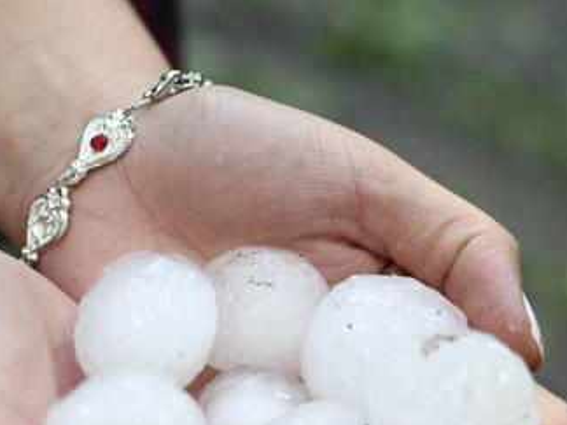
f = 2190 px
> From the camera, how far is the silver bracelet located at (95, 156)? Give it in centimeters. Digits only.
52.7
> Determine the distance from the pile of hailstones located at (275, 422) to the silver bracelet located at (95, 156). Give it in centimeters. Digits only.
8.5
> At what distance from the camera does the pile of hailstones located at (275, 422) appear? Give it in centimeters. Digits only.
48.4
